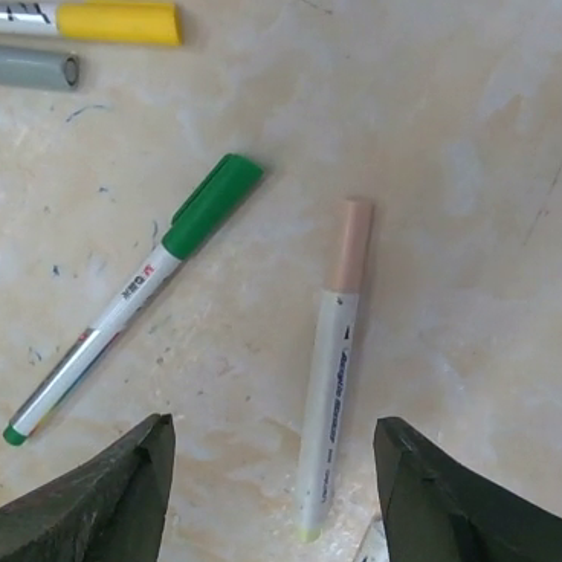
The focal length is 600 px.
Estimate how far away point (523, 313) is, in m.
0.204
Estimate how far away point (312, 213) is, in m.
0.207
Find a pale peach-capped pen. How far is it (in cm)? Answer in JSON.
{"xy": [347, 274], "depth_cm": 20.7}
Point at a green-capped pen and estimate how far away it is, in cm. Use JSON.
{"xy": [216, 200], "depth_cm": 20.1}
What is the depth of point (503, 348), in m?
0.207
